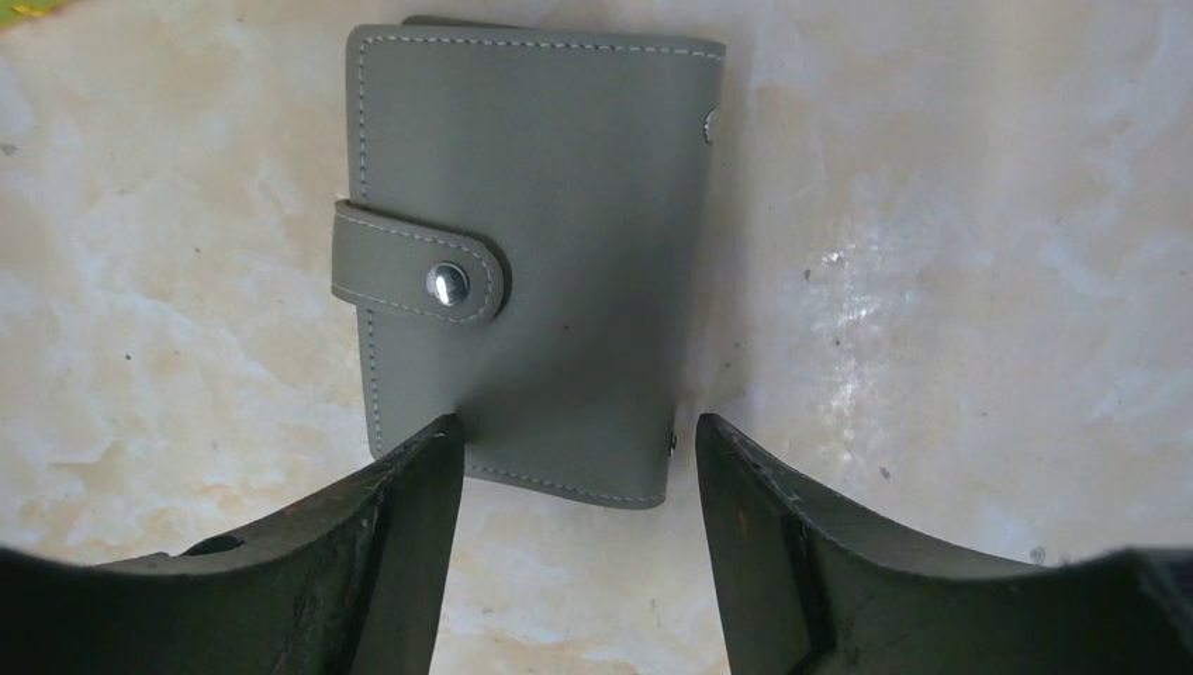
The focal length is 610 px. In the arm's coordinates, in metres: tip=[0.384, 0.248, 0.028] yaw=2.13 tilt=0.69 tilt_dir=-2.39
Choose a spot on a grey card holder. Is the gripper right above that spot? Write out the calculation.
Grey card holder: pixel (519, 214)
Going straight down, the gripper lands at: (580, 425)
Error right in the picture ≈ -0.011 m
Error up in the picture ≈ 0.050 m
Picture right, in the arm's axes = (cos(yaw), sin(yaw)) = (cos(2.13), sin(2.13)) = (-0.531, 0.848)
Picture up, in the arm's axes = (-sin(yaw), cos(yaw)) = (-0.848, -0.531)
Move = error right * picture right + error up * picture up = -0.011 * (-0.531, 0.848) + 0.050 * (-0.848, -0.531) = (-0.037, -0.036) m
New position = tip + move = (0.384, 0.248) + (-0.037, -0.036) = (0.347, 0.212) m
Distance to move = sqrt((-0.037)^2 + (-0.036)^2) = 0.052 m
Lined up (within 0.02 m)? 0.052 >= 0.02, so no
